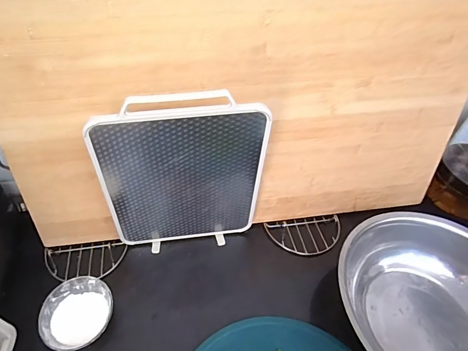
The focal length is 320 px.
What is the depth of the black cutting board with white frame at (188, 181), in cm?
58.1
